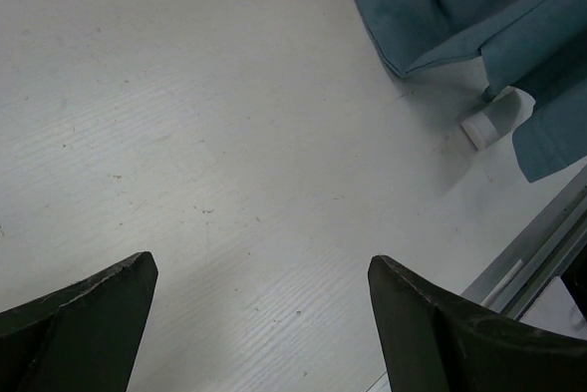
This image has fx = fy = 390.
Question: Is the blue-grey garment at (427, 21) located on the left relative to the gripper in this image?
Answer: no

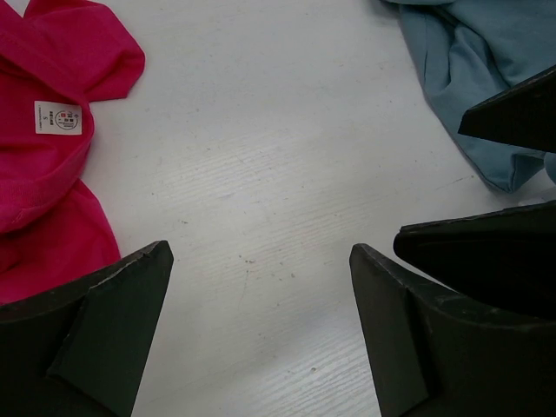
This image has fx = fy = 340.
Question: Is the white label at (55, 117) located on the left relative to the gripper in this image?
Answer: yes

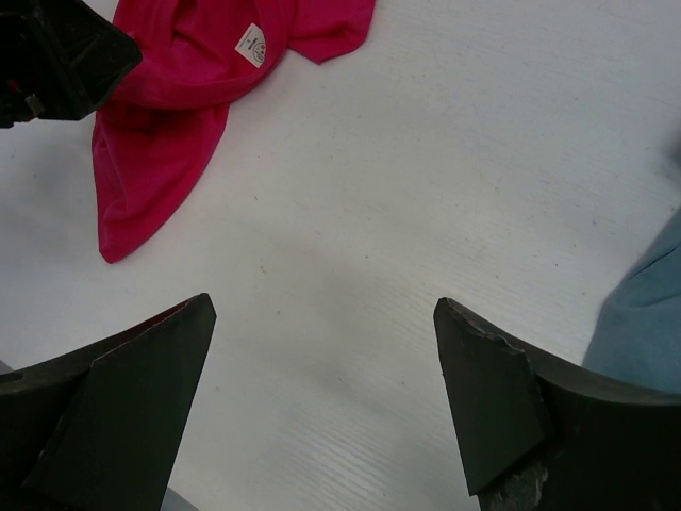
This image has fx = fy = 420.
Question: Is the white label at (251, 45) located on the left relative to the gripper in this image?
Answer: yes

